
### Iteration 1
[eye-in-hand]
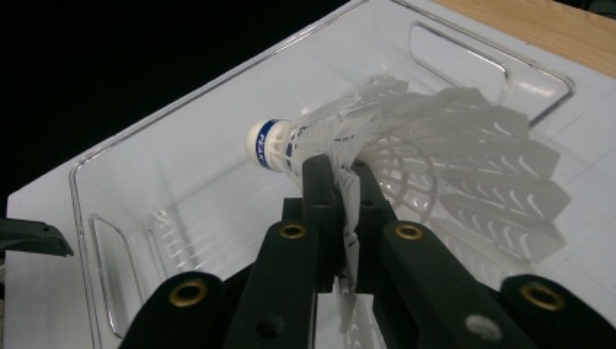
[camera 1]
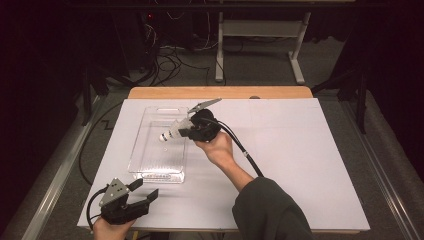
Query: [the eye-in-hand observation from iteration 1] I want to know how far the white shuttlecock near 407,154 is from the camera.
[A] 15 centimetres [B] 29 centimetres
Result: A

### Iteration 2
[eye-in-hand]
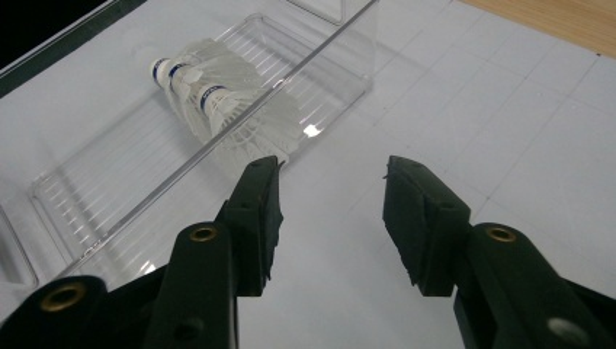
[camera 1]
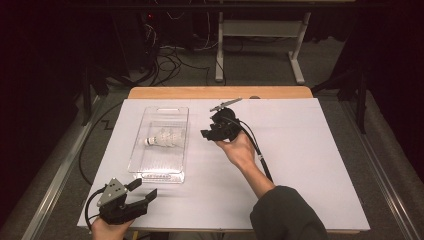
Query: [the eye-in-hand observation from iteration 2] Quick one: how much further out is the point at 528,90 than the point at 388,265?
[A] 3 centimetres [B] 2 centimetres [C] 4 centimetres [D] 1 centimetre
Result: C
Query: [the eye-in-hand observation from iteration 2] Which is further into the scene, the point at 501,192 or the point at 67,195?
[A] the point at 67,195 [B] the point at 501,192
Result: A
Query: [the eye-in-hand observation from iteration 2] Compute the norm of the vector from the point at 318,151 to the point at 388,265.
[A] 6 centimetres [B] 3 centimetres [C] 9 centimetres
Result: C
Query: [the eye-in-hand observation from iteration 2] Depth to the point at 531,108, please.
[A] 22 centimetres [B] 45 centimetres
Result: A
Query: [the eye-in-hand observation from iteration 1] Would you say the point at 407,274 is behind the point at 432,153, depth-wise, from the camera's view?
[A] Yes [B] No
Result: B
